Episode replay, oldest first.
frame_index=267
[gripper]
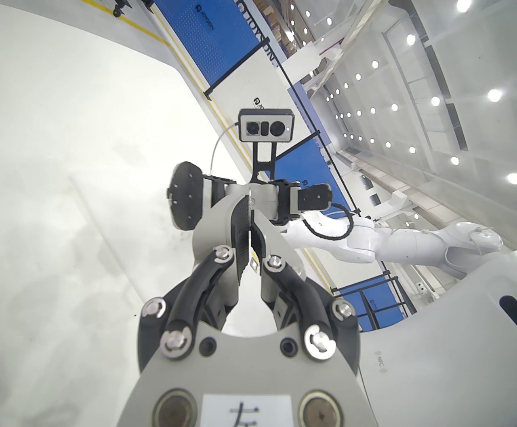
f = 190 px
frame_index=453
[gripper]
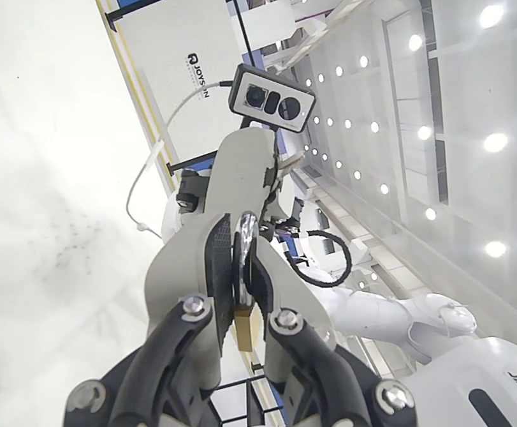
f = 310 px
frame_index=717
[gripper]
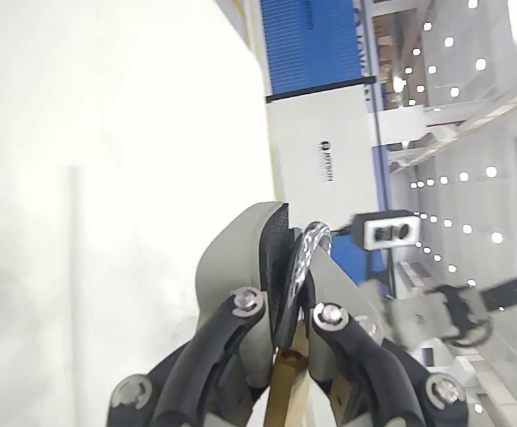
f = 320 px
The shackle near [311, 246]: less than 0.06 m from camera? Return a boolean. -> False
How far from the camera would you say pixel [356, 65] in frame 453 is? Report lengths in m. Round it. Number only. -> 5.8
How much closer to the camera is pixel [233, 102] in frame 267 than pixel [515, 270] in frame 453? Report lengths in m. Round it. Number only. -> 1.4
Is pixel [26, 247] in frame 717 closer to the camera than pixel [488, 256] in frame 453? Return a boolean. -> True
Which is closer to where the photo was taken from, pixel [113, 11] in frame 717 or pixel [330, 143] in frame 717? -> pixel [113, 11] in frame 717
